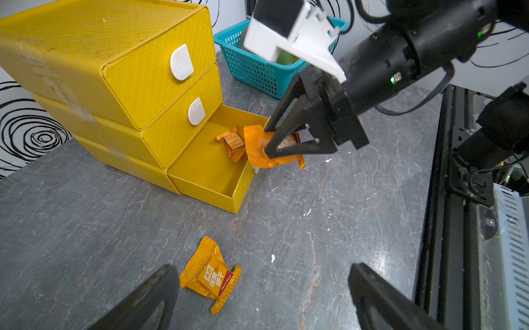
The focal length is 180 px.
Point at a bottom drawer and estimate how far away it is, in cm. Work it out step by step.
Location: (208, 178)
Edge pixels: (200, 199), (235, 108)
Apparent size = √((235 - 200)² + (199 - 108)²) = 97 px
Actual size ≈ 19.4 cm
Depth = focal length · actual size / apparent size = 180 · 19.4 / 97 = 36.0 cm
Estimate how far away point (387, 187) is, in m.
0.36
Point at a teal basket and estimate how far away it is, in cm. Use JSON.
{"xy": [263, 74], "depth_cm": 47.2}
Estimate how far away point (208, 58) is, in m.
0.30
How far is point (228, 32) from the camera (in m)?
0.52
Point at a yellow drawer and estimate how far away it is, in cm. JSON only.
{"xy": [87, 53], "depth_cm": 18.5}
